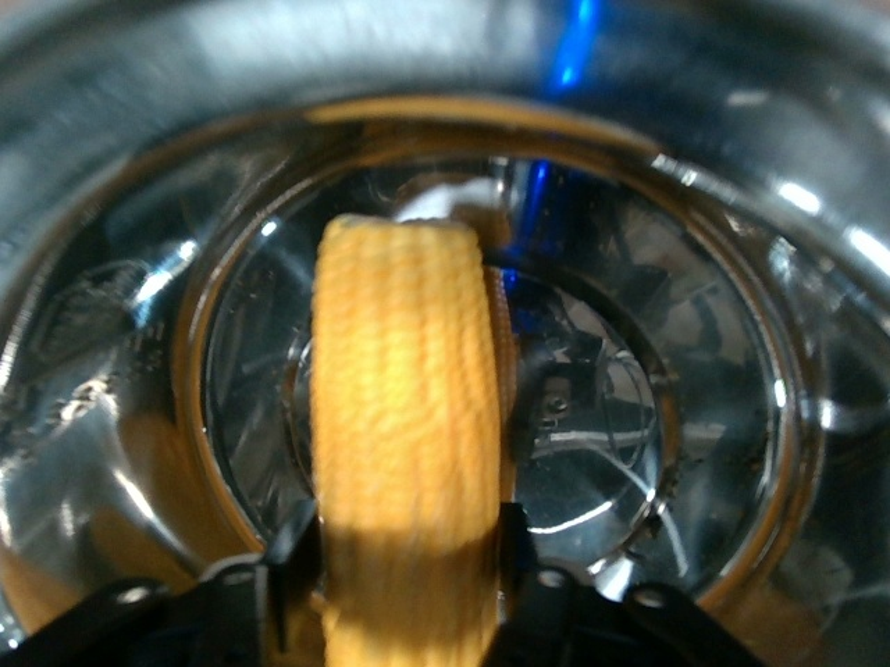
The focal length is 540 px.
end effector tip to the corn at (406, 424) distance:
4.9 cm.
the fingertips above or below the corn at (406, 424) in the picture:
Below.
